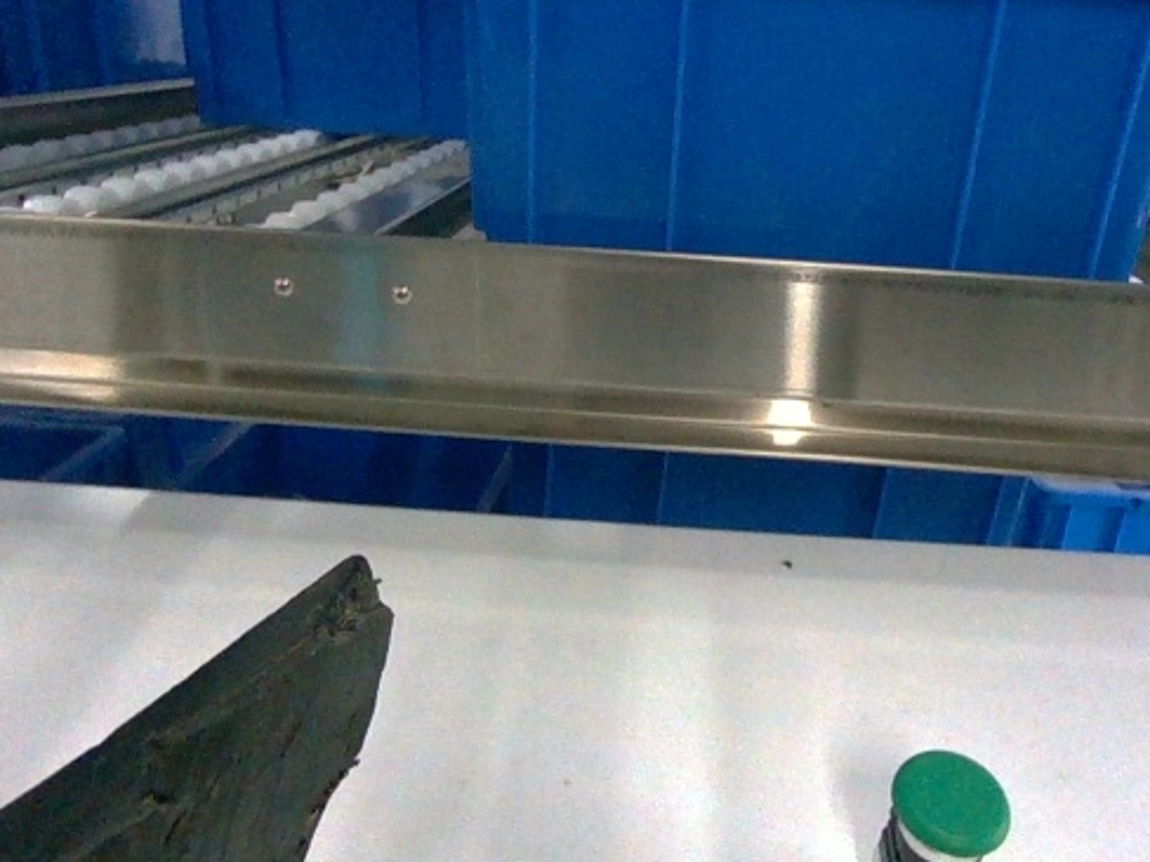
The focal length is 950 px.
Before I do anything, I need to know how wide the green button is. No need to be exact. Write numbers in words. Four centimetres.
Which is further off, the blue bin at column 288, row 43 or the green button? The blue bin.
